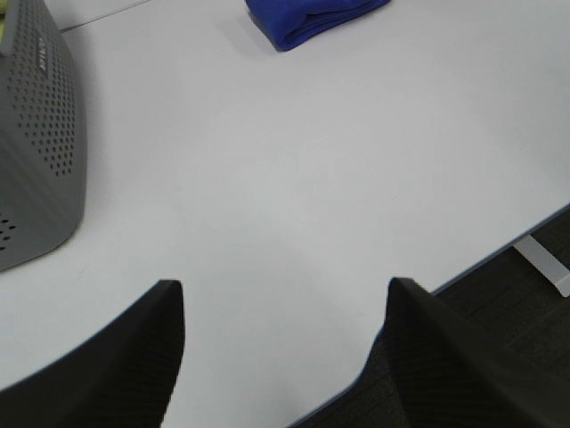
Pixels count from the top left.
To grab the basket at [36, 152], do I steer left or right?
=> Left.
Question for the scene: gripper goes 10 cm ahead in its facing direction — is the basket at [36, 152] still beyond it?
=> Yes
